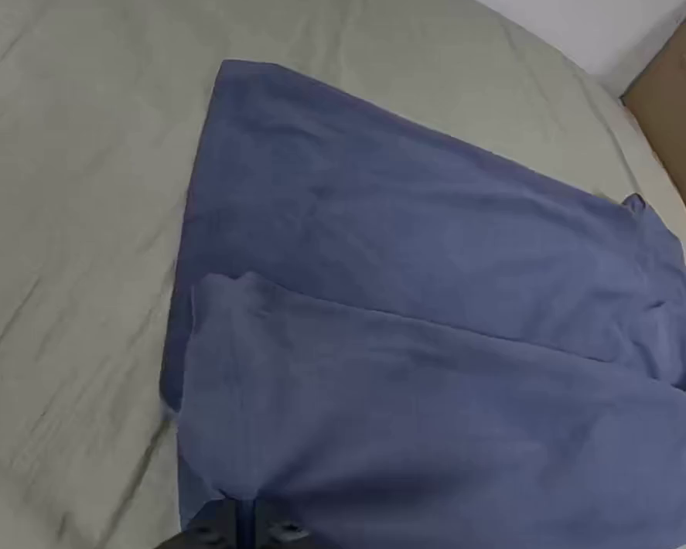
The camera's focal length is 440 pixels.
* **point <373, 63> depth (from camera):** 413 mm.
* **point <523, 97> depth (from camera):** 563 mm.
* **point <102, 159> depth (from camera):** 220 mm.
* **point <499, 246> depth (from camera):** 321 mm.
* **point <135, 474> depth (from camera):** 146 mm.
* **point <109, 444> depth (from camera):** 147 mm.
